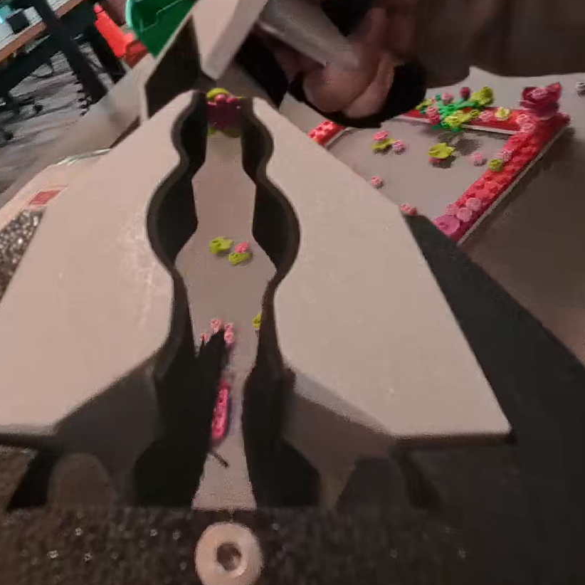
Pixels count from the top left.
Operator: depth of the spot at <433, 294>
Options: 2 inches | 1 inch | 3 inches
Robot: 3 inches
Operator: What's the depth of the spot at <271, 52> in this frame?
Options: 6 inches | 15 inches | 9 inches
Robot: 9 inches
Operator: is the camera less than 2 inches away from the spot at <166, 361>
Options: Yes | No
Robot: No
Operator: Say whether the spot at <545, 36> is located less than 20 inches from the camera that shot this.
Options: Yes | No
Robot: Yes
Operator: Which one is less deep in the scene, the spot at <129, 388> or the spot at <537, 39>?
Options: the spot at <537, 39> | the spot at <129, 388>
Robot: the spot at <129, 388>
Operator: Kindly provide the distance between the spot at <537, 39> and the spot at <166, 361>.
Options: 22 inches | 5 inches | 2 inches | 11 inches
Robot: 11 inches
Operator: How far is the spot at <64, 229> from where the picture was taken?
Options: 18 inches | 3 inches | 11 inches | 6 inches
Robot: 3 inches
